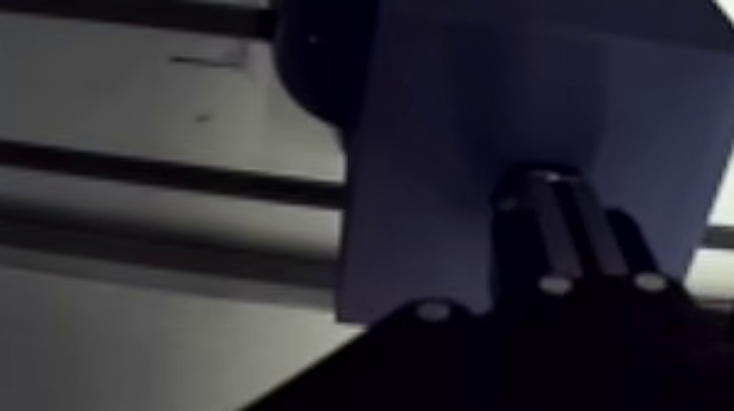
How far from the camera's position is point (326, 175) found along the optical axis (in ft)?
0.873

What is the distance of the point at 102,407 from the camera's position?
0.307 metres

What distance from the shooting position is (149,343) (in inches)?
11.41

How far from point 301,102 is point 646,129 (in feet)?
0.318

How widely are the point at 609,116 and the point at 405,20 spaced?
0.044 m

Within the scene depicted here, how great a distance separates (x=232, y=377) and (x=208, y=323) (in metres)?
0.024

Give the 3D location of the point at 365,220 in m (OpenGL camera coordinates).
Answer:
(0.000, -0.003, -0.187)

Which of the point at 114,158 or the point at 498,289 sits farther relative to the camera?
the point at 114,158

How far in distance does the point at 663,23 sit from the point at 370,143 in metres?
0.062

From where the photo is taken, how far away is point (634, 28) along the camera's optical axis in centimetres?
17.3

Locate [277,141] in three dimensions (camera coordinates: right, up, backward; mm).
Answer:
(-25, 18, -260)

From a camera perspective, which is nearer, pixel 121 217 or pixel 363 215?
pixel 363 215

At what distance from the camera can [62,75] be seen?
0.250m

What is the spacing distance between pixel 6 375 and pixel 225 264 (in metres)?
0.091

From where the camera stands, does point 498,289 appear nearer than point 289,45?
Yes

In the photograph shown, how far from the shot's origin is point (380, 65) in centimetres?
16.9

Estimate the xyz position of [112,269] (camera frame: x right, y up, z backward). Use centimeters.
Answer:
(-7.7, -2.0, -27.8)

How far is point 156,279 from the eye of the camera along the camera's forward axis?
0.278 meters

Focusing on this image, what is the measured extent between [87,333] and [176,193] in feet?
0.188

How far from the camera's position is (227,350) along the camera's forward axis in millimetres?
290

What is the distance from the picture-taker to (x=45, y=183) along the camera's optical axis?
0.892ft

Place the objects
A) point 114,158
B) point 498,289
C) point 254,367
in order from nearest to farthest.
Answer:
point 498,289
point 114,158
point 254,367

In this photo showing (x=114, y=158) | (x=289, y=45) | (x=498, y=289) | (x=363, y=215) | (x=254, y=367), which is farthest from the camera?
(x=254, y=367)
